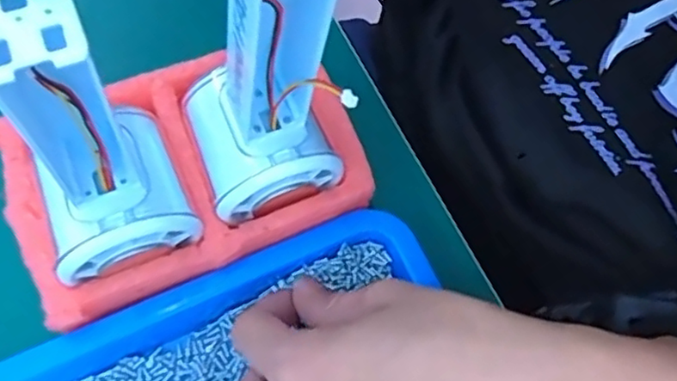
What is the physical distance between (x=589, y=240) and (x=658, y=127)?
8.2cm

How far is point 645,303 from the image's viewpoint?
0.827 feet

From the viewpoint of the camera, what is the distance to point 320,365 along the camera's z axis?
20.6 cm

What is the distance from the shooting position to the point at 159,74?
0.278 m

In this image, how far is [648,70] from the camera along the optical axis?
0.281 meters

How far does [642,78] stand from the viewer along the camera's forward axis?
0.285 m

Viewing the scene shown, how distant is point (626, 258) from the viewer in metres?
0.340

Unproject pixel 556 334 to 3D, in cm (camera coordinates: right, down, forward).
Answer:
(6.7, 4.4, 20.0)

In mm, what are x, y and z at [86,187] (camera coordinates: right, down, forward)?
(-92, -1, 228)

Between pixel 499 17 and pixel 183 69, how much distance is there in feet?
0.512

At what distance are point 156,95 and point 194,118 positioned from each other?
2.4 centimetres

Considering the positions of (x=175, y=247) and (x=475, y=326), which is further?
(x=175, y=247)

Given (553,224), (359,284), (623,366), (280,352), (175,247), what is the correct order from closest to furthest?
(623,366) → (280,352) → (175,247) → (359,284) → (553,224)

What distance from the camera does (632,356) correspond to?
196mm

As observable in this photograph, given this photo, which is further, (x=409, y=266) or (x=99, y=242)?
(x=409, y=266)

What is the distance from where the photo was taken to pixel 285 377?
0.682 ft

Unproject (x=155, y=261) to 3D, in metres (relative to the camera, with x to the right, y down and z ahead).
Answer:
(-0.073, 0.028, 0.251)

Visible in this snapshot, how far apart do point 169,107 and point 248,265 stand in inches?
3.04

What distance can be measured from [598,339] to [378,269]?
0.352 ft

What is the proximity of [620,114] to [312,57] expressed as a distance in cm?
17.2

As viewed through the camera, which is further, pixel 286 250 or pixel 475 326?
pixel 286 250

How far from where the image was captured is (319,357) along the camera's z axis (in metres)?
0.208

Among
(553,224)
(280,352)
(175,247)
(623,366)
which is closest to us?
(623,366)
